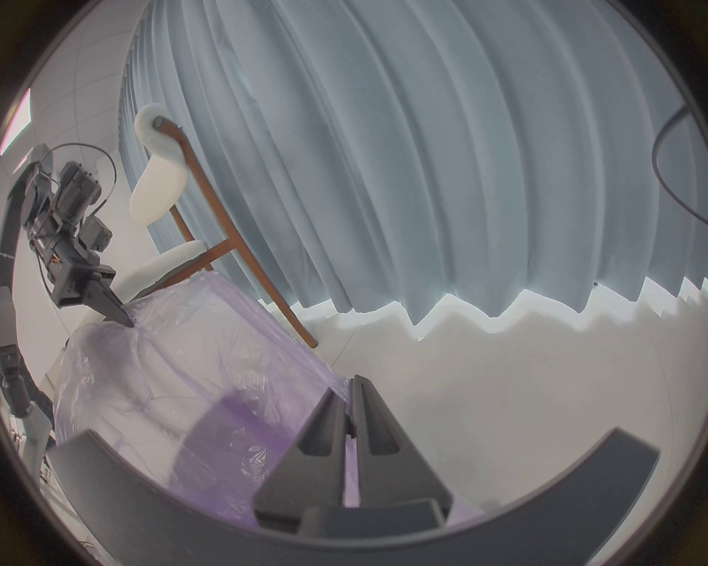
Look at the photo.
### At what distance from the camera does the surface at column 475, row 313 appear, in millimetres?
441 mm

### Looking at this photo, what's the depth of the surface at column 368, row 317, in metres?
0.607 m

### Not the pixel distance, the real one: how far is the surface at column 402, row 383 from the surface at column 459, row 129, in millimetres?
484 mm

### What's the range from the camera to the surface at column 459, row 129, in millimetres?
229 mm

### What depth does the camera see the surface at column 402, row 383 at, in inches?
14.6 in

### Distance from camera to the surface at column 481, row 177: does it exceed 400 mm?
No

